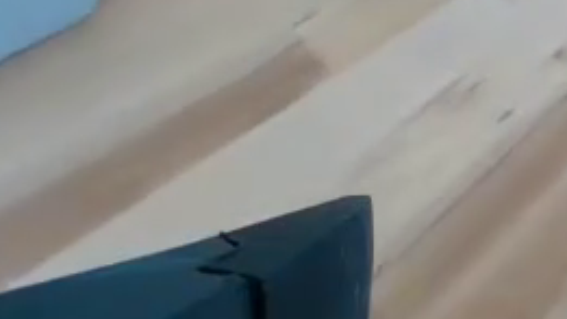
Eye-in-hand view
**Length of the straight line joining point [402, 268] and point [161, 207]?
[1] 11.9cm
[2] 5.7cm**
[1]

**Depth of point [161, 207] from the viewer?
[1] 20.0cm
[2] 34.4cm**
[2]

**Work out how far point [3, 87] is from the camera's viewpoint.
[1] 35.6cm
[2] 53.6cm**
[1]

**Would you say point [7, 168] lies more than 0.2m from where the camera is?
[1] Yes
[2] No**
[1]

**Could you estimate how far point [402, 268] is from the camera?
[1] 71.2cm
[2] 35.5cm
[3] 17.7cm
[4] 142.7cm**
[2]

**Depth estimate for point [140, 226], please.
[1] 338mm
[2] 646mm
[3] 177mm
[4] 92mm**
[1]

